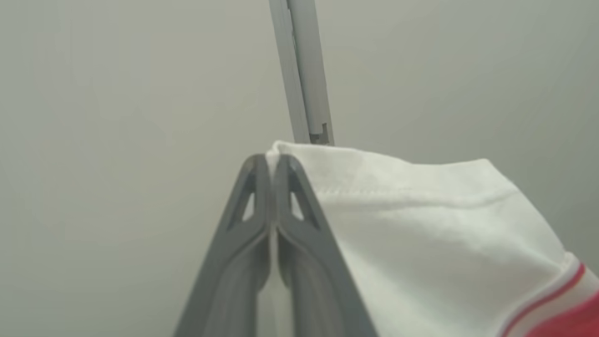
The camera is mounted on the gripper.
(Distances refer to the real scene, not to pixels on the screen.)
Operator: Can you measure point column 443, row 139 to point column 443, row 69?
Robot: Approximately 12.9 cm.
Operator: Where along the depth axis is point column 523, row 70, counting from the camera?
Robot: Its depth is about 81.9 cm.
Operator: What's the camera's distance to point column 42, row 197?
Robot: The camera is 48.6 cm from point column 42, row 197.
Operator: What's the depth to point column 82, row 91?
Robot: The depth is 47.5 cm.
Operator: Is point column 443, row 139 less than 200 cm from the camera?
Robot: yes
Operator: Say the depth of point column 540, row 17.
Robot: Approximately 80.0 cm.
